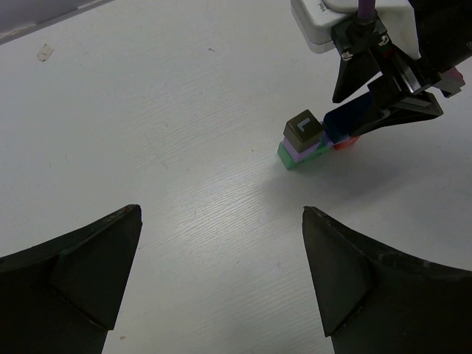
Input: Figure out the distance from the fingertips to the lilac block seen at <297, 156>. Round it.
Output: About 0.21 metres.
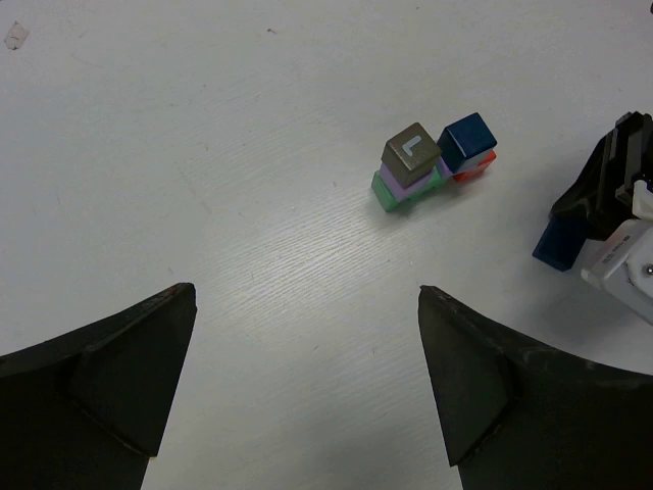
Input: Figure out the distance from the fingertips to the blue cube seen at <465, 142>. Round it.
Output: About 0.21 metres.
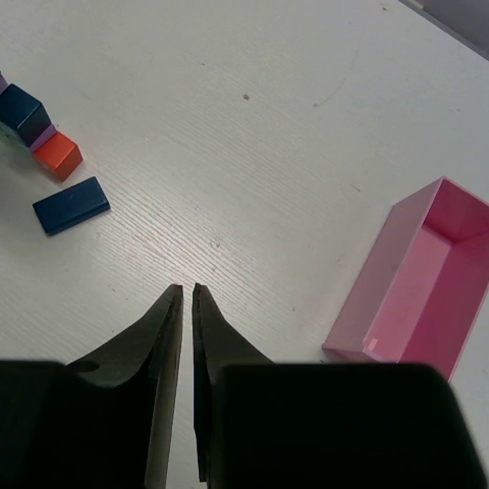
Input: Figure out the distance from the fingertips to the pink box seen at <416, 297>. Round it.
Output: About 0.31 metres.
